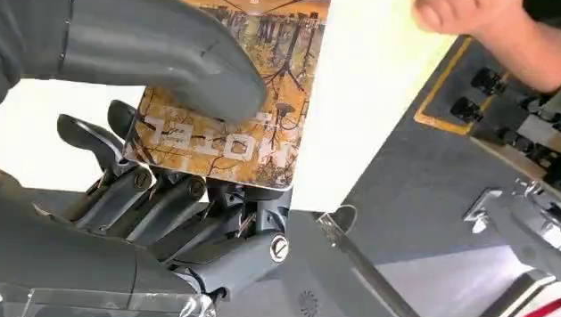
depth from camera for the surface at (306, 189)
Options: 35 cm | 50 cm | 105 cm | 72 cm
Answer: 50 cm
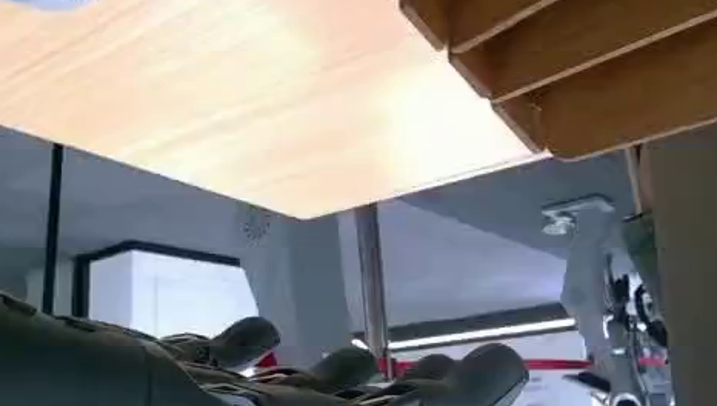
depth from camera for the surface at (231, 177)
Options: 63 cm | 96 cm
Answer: 63 cm
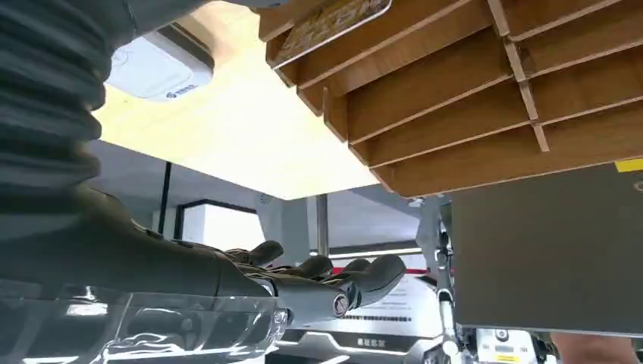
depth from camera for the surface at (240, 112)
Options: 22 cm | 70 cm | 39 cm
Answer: 39 cm
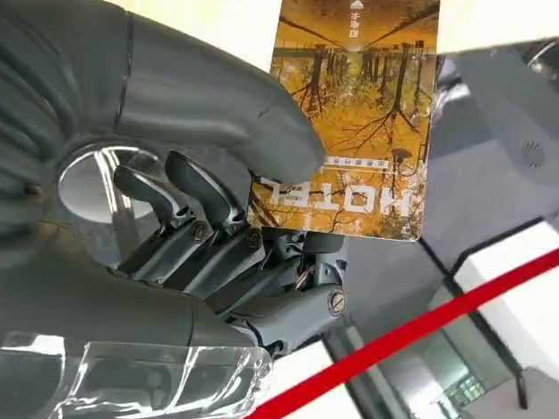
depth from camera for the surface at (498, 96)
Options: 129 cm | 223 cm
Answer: 129 cm
